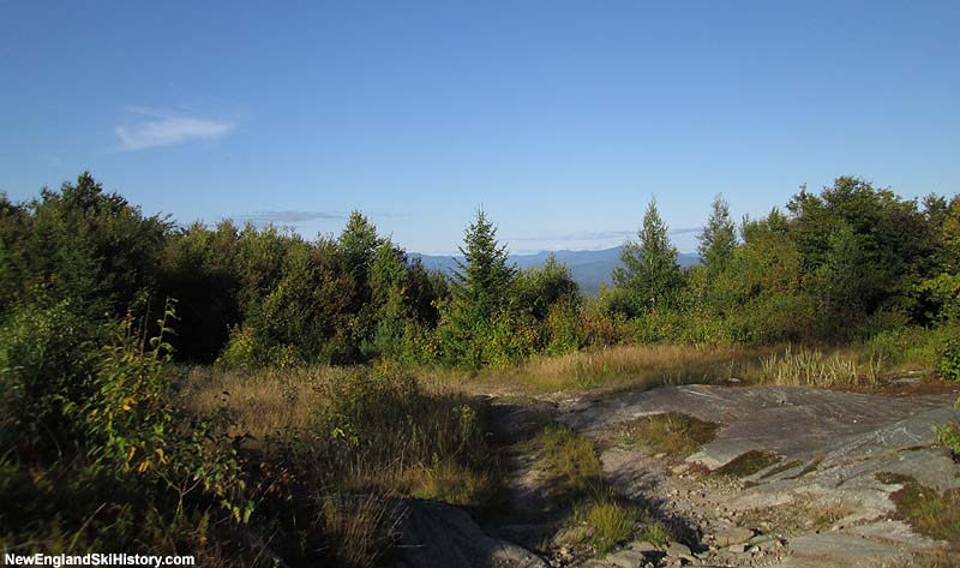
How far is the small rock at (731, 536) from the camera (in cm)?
593.4
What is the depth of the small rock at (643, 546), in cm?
563.7
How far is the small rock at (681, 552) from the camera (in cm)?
553.5
